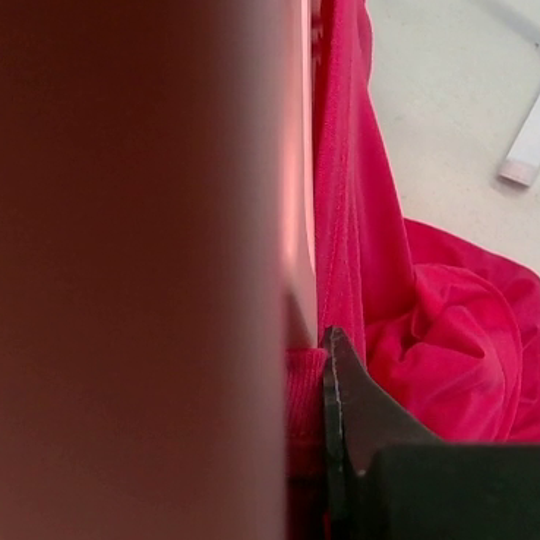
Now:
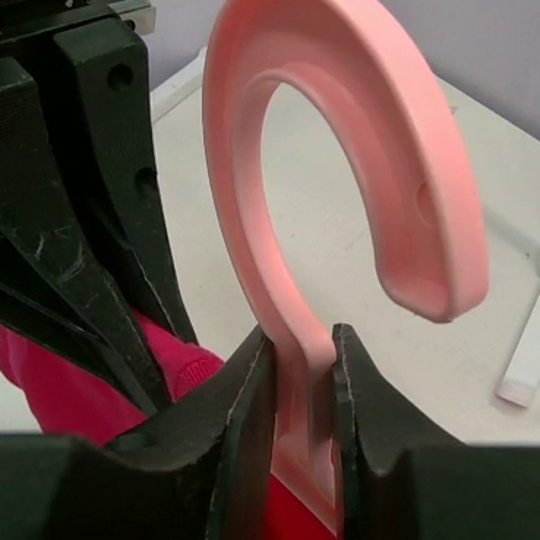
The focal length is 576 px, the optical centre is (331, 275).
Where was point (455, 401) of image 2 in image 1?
[455, 183]
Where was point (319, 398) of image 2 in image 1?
moved
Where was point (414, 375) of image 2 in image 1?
[414, 158]
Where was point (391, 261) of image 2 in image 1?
out of view
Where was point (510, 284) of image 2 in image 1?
[516, 73]
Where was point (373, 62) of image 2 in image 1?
out of view
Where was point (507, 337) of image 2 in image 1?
[510, 124]
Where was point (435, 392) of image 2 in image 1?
[435, 175]
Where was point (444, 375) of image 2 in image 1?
[444, 159]
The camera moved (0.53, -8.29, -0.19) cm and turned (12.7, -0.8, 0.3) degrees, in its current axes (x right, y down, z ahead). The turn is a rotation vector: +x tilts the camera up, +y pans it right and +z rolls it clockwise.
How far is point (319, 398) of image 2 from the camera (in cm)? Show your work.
Same point in image 1: it moved, so can't triangulate
Estimated depth ~ 12.9 cm
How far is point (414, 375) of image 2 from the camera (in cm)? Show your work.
Same point in image 1: (414, 158)
Lens distortion: small
With the camera's turn undone = (414, 158) rotated by (-12.7, 0.8, -0.3) degrees = (420, 287)
Disparity in y = 287 - 375 = -88 px
Pixels from centre = 287 - 275 = 12 px
Depth = (focal length * move down - pixels from centre * move ahead) / disparity = (576 * (-8.29) - 12 * (-0.19)) / (-88) = (-4775.04 - (-2.28)) / (-88) = -4772.76 / (-88) = 54.2 cm
